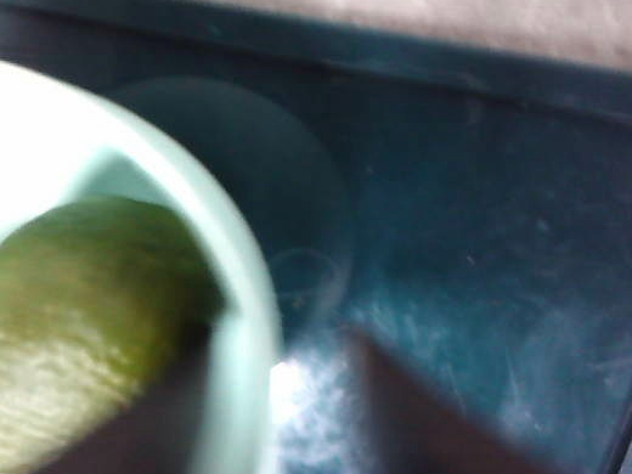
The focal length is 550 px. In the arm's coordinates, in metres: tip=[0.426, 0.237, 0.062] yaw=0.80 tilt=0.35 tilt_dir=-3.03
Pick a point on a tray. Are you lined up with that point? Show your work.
Tray: pixel (467, 224)
Where the gripper would land: (304, 312)
Offset right in the image ~ 0.038 m
Offset up in the image ~ 0.026 m
Image right, in the arm's axes = (cos(yaw), sin(yaw)) = (cos(0.80), sin(0.80)) = (0.697, 0.717)
Image up, in the arm's axes = (-sin(yaw), cos(yaw)) = (-0.717, 0.697)
Move = offset right * image right + offset up * image up = 0.038 * (0.697, 0.717) + 0.026 * (-0.717, 0.697) = (0.008, 0.045) m
Target = tip + move = (0.426, 0.237) + (0.008, 0.045) = (0.434, 0.282) m
Length of the move = sqrt(0.008**2 + 0.045**2) = 0.046 m
Lined up (within 0.02 m)? 0.046 >= 0.02, so no
